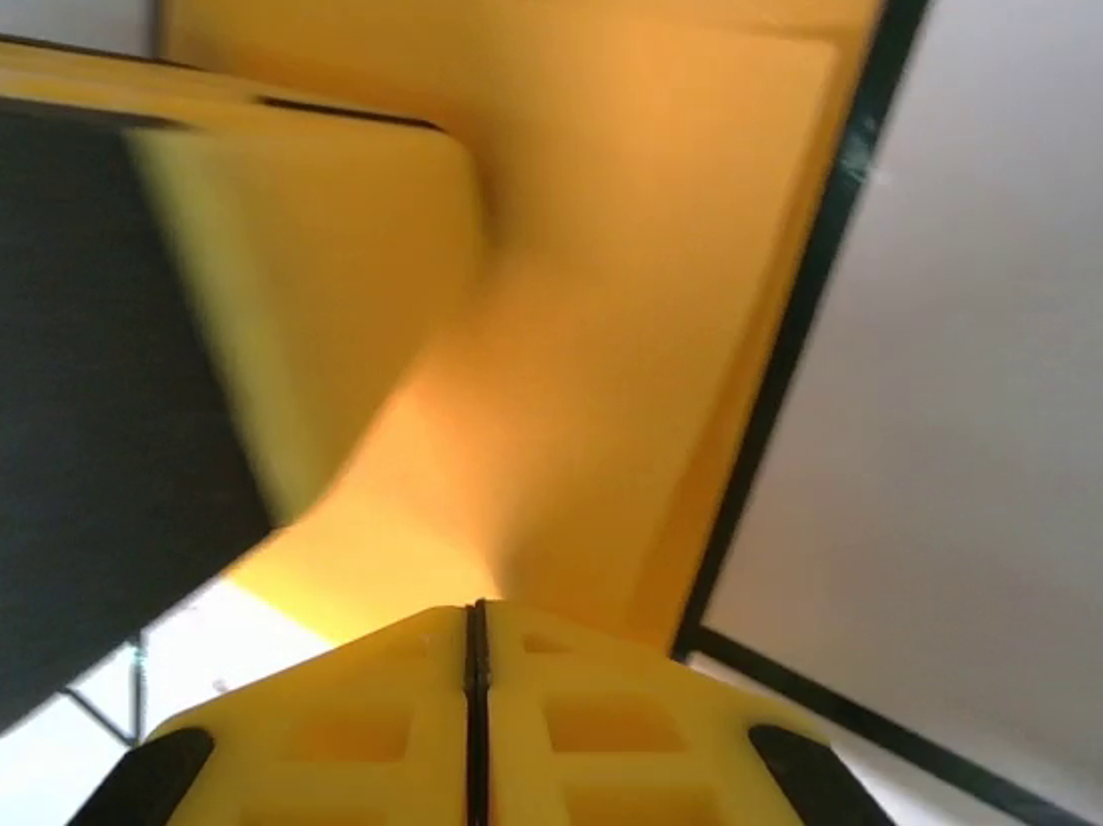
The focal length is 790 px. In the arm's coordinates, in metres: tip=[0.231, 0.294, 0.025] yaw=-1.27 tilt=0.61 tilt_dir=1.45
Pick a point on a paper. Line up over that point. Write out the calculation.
Paper: pixel (644, 263)
Where the gripper would land: (539, 588)
Error right in the image ≈ 0.014 m
Error up in the image ≈ 0.044 m
Image right, in the arm's axes = (cos(yaw), sin(yaw)) = (cos(-1.27), sin(-1.27)) = (0.296, -0.955)
Image up, in the arm's axes = (-sin(yaw), cos(yaw)) = (0.955, 0.296)
Move = error right · image right + error up · image up = 0.014 · (0.296, -0.955) + 0.044 · (0.955, 0.296) = (0.046, 0.000) m
Target = tip + move = (0.231, 0.294) + (0.046, 0.000) = (0.277, 0.294) m
Length of the move = √(0.046² + 0.000²) = 0.046 m
Lined up before moving (within 0.02 m)? 0.046 ≥ 0.02, so no
